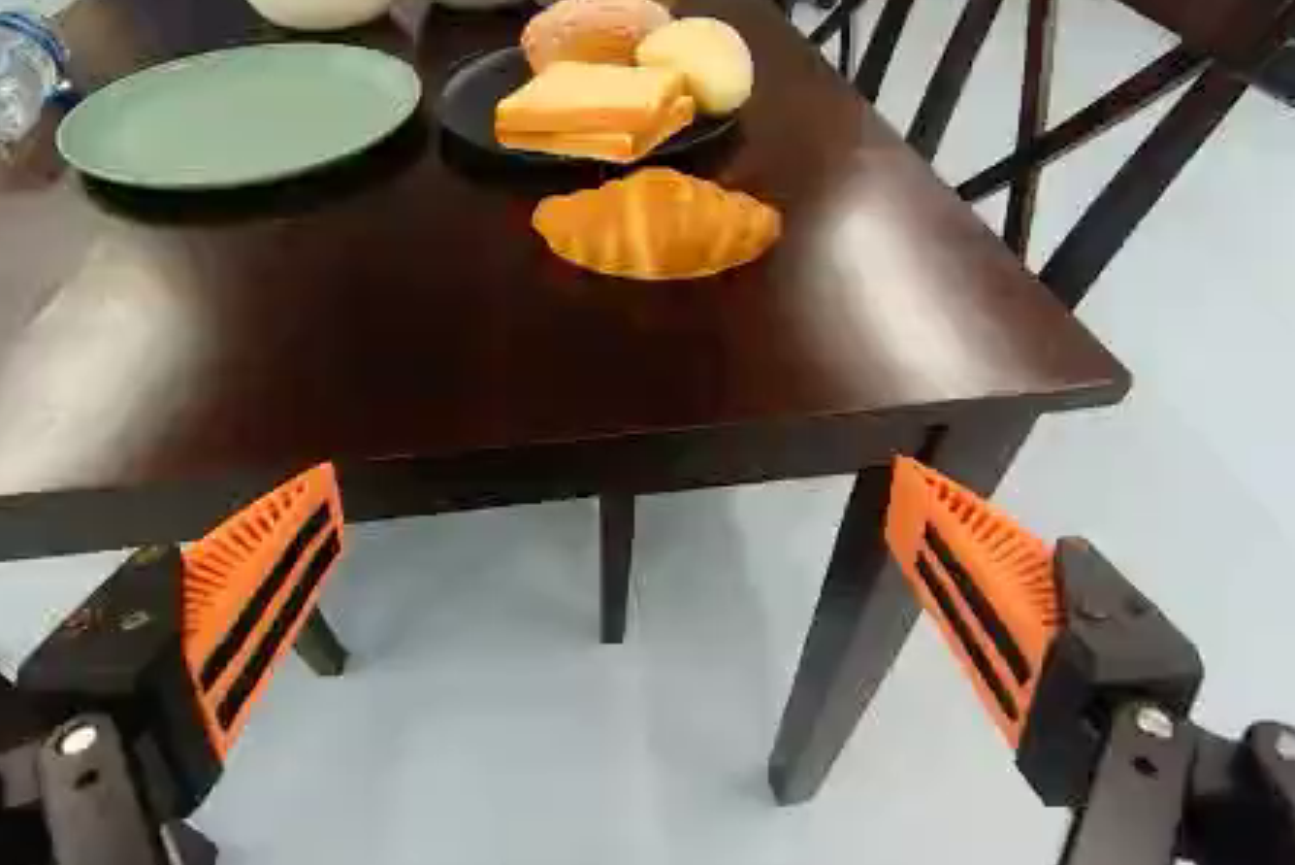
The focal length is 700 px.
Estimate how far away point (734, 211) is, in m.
0.396
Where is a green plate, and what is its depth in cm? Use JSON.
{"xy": [254, 115], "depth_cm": 53.7}
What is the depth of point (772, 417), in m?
0.322
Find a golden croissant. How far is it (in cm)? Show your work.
Position in the image: (653, 225)
Endpoints: (534, 224), (781, 224)
Size in pixels = 781 - 534 = 247 px
Physical size ≈ 14.5 cm
Depth = focal length × physical size / size in pixels = 700 × 14.5 / 247 = 41.1 cm
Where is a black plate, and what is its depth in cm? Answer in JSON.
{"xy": [487, 80], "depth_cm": 59.9}
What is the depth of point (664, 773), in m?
0.834
